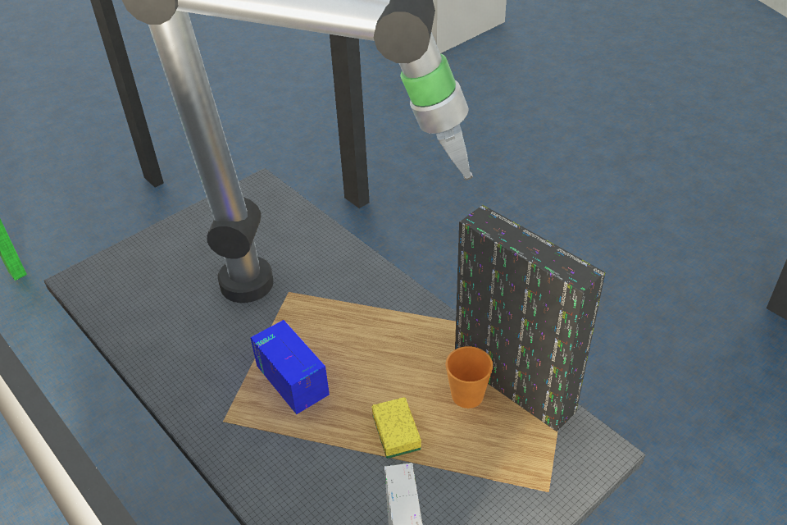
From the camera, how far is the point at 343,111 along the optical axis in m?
2.77

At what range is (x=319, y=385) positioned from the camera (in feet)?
4.30

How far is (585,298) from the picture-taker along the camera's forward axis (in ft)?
3.54

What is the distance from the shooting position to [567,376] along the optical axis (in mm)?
1184

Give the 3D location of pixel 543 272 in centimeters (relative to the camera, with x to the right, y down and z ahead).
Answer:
(20.4, 1.4, 109.8)

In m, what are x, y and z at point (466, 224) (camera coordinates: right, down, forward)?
(0.106, -0.055, 1.168)

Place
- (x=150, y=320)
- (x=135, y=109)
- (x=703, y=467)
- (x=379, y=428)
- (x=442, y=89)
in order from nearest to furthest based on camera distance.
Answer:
(x=442, y=89), (x=379, y=428), (x=150, y=320), (x=703, y=467), (x=135, y=109)

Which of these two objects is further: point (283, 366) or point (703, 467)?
point (703, 467)

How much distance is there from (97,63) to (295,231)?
269.9 centimetres

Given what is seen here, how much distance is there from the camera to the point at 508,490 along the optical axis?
120.6 cm

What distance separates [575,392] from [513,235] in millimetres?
282

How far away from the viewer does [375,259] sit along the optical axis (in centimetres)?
158.4

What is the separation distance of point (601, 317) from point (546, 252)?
1546mm

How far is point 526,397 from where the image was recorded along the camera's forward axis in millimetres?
1287

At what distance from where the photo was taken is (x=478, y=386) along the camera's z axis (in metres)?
1.27

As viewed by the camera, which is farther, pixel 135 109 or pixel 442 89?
pixel 135 109

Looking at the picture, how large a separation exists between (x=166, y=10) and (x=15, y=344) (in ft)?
5.97
